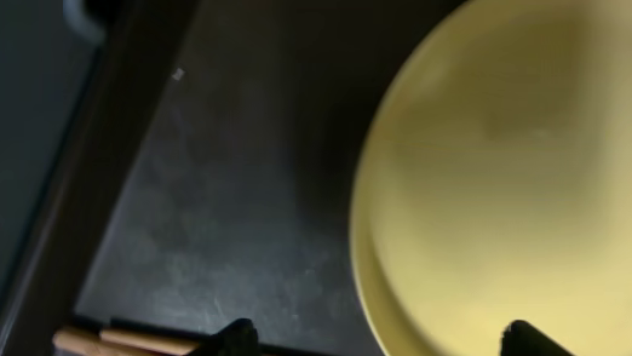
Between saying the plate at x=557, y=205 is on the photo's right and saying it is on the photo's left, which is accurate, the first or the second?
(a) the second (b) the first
b
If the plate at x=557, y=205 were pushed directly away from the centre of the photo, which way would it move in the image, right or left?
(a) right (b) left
a
